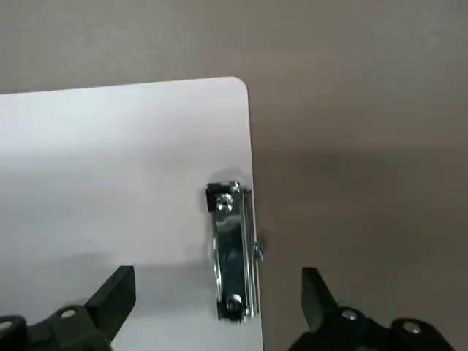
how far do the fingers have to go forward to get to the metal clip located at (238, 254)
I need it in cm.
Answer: 2.5cm
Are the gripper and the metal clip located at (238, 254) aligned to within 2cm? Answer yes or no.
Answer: Yes
